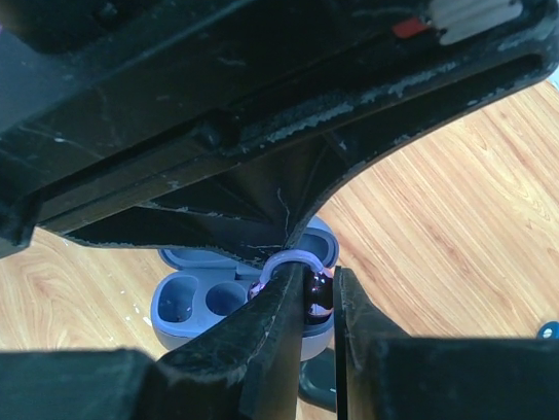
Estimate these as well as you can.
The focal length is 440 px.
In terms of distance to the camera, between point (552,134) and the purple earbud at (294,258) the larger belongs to point (552,134).
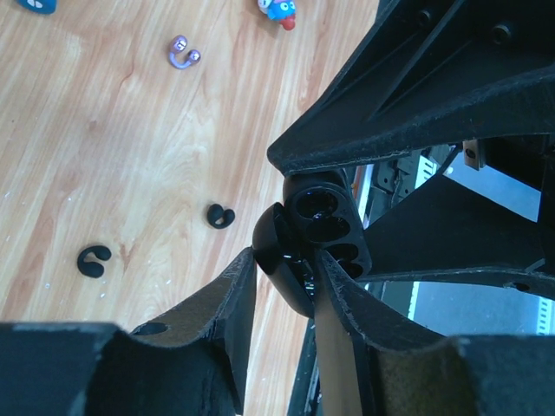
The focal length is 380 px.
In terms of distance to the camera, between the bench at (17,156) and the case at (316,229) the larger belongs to the bench.
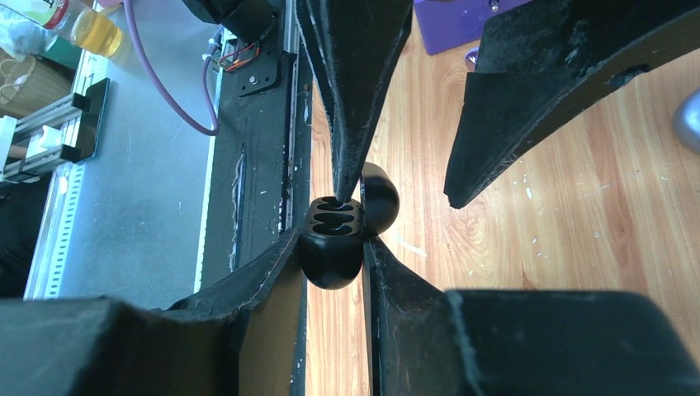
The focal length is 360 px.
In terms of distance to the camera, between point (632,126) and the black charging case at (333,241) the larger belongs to point (632,126).
